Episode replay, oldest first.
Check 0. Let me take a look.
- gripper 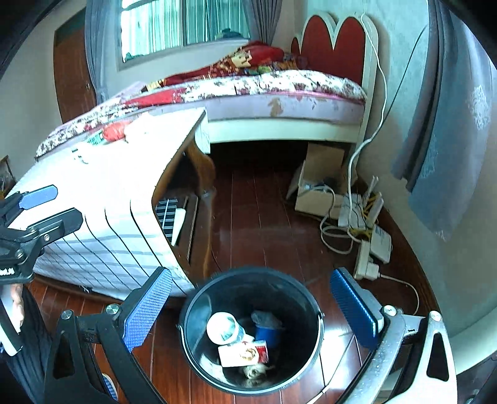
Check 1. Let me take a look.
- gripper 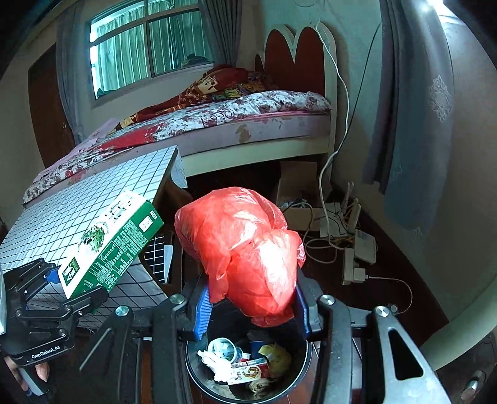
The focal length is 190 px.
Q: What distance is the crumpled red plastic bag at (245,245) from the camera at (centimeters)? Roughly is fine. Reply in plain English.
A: 9 cm, roughly.
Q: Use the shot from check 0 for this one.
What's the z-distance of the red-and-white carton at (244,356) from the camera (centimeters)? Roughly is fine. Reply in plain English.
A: Depth: 34 cm.
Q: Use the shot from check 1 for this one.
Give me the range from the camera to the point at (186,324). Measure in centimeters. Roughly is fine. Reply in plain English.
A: It's 6 cm away.
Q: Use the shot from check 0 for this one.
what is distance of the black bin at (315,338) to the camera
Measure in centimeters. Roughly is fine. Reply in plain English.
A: About 25 cm from the camera.
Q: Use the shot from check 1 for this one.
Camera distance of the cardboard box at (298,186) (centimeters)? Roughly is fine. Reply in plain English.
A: The camera is 98 cm from the cardboard box at (298,186).
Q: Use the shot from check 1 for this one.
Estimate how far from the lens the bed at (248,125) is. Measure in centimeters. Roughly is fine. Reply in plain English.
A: That's 71 cm.
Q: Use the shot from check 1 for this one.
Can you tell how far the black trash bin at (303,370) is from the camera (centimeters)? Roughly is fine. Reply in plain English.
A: Close to 23 cm.
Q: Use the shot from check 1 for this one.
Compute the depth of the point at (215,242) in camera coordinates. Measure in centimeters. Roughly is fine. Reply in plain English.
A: Roughly 9 cm from the viewpoint.
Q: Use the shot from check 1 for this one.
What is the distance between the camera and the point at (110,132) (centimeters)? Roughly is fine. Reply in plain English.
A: 116 cm from the camera.
